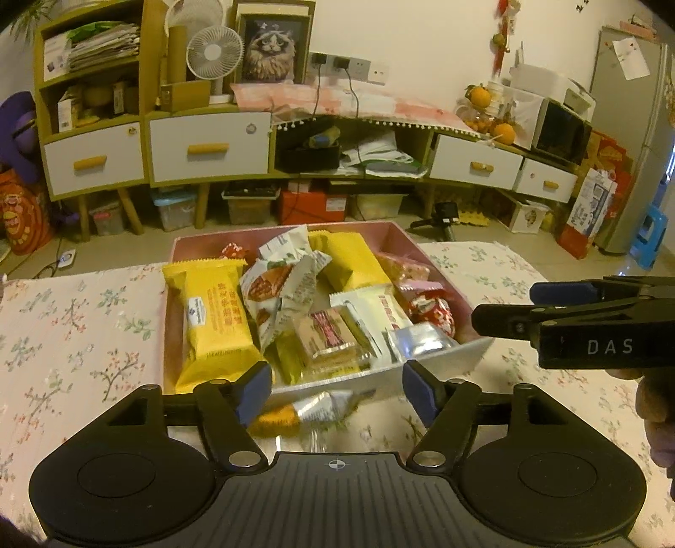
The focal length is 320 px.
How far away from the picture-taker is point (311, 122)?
2.787 feet

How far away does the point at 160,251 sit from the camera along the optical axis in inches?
35.02

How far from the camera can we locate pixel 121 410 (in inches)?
2.81

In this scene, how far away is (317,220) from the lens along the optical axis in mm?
1088

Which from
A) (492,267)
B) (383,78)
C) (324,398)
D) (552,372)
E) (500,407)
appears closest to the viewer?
(500,407)

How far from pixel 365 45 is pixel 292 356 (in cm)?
124.2

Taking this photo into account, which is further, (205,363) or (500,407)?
(205,363)

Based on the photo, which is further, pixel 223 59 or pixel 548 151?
pixel 548 151

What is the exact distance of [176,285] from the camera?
0.231 m

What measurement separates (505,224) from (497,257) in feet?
3.715

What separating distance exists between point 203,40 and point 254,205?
23.83 inches

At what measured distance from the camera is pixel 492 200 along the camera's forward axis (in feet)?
4.703

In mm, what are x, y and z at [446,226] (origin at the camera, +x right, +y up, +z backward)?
(384, 233, -1069)

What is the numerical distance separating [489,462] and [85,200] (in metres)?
1.185

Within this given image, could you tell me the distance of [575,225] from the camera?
1.264 meters

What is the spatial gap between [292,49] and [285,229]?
0.974 meters

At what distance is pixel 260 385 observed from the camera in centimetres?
11.8

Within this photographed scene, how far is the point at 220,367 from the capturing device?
0.667ft

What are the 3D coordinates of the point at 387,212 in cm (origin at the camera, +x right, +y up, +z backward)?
(18.8, 30.6, -119.1)

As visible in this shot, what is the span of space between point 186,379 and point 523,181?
1.457 meters

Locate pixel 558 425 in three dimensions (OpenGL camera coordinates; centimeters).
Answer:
(5.7, -3.5, -6.2)

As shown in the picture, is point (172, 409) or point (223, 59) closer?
point (172, 409)

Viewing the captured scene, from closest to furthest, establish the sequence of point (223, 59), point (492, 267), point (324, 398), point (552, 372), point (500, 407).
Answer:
point (500, 407) → point (324, 398) → point (552, 372) → point (492, 267) → point (223, 59)
